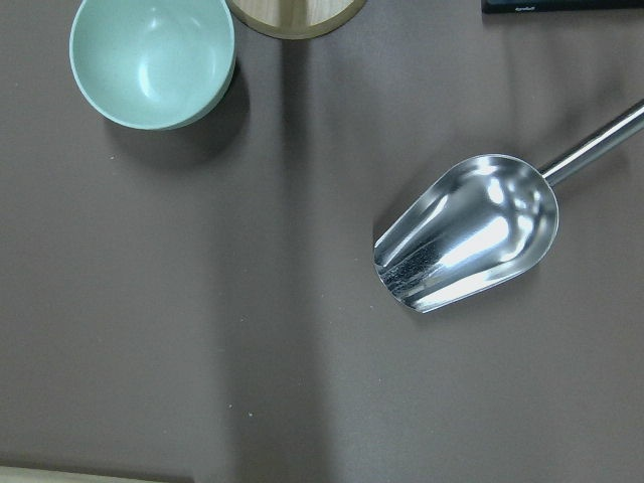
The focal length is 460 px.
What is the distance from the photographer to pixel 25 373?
42.3cm

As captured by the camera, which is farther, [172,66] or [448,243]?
[172,66]

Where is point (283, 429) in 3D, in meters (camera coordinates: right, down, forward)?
(-0.034, 0.165, 0.404)

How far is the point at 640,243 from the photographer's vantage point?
383mm

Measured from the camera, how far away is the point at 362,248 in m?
0.40

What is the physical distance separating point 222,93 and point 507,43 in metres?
0.24

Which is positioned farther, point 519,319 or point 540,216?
point 519,319

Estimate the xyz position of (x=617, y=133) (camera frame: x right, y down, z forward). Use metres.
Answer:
(0.217, -0.078, 0.340)

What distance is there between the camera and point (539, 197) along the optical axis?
13.89 inches

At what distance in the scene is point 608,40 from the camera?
38.9 cm

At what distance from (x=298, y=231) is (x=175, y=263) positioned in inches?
4.48

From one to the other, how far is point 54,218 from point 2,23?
0.19m

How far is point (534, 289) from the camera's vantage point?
0.39 metres

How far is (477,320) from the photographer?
39.3 cm

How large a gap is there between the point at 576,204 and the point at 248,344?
0.30 m

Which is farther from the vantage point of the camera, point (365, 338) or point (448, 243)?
point (365, 338)

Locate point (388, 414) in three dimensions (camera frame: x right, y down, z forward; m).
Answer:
(0.057, 0.149, 0.397)

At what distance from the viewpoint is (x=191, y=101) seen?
0.41 m

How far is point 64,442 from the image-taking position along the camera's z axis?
1.371 feet

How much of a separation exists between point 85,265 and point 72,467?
18.3 centimetres

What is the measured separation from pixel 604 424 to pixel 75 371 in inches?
18.05
